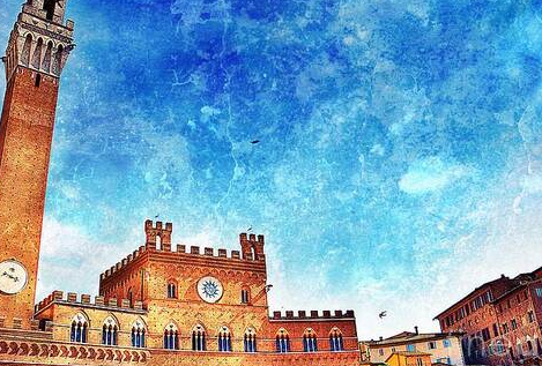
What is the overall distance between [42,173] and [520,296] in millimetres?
58562

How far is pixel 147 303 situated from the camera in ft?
151

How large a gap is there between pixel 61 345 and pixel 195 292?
1261 cm

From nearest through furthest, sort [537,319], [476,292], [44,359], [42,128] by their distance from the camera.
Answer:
1. [44,359]
2. [42,128]
3. [537,319]
4. [476,292]

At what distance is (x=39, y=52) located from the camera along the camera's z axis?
48.0 m

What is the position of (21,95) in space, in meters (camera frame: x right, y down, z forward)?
(-21.14, -7.43, 45.62)

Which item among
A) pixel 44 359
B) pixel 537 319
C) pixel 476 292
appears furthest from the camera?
pixel 476 292

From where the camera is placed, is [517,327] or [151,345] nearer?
[151,345]

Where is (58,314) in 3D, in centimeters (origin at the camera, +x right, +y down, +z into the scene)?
(-1580, 979, 4042)

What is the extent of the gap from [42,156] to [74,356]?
16130 mm

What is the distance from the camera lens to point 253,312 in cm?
5036

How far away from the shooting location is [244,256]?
5288 centimetres

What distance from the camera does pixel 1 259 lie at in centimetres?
3939

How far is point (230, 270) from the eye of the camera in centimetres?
5112

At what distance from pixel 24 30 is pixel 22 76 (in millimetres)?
4509

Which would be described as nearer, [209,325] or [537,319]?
[209,325]

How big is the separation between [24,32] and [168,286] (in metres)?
25.7

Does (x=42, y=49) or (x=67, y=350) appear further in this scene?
(x=42, y=49)

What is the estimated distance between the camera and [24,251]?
133 ft

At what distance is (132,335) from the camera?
43938 mm

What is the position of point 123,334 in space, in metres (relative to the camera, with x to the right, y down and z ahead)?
(-11.72, 11.98, 43.37)

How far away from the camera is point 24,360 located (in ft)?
123

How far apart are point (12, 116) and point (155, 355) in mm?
22755
